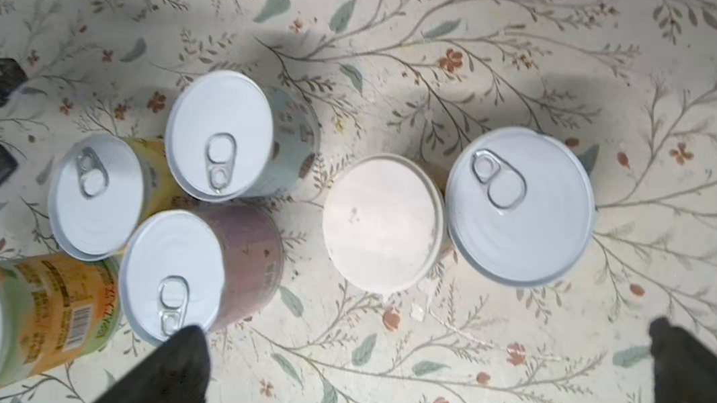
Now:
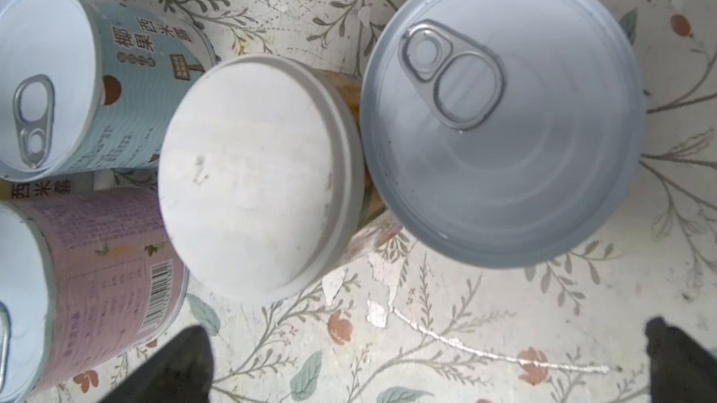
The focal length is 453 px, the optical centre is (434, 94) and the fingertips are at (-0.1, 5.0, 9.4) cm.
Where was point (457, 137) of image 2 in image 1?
[498, 214]
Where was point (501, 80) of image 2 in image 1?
[524, 188]
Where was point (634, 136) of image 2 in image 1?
[589, 230]
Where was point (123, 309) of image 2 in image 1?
[252, 291]
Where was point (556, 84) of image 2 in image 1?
[553, 196]
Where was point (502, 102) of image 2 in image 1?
[524, 199]
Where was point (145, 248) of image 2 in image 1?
[264, 251]
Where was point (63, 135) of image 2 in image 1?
[242, 175]
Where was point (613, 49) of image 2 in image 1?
[584, 184]
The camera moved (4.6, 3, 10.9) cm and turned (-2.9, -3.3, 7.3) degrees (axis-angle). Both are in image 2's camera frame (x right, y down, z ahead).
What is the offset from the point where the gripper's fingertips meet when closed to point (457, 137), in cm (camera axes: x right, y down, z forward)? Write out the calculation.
Match in image 1: (498, 214)
Lens distortion: small
Without the rotation = (498, 214) rotated by (2.9, 3.3, -7.3) degrees = (537, 180)
Shift in x = 537 - 457 = 80 px
Pixels from centre = 537 - 434 = 103 px
Depth = (focal length * move right - pixels from centre * move ahead) / shift = (453 * 4.6 - 103 * 10.9) / 80 = (2083.8 - 1122.7) / 80 = 961.1 / 80 = 12.0 cm
Right of the camera = (x - centre x) * depth / focal length = (457 - 434) * 12.0 / 453 = 0.6 cm
Down from the camera = (y - centre y) * depth / focal length = (137 - 94) * 12.0 / 453 = 1.1 cm
From the fingertips = (right, down, depth) - fingertips = (0.6, 1.1, 12.0) - (-0.1, 5.0, 9.4) = (0.7, -3.9, 2.6) cm
Is that point where the fingertips would close? no
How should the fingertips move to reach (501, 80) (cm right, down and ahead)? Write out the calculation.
Match in image 1: (524, 188)
Lens distortion: small, but non-square pixels can throw off triangulation
Estimated depth ~ 12.0 cm
Right of the camera = (x - centre x) * depth / focal length = (501 - 434) * 12.0 / 453 = 1.8 cm
Down from the camera = (y - centre y) * depth / focal length = (80 - 94) * 12.0 / 453 = -0.4 cm
From the fingertips = (right, down, depth) - fingertips = (1.8, -0.4, 12.0) - (-0.1, 5.0, 9.4) = (1.9, -5.4, 2.6) cm
Is that point where the fingertips would close? no
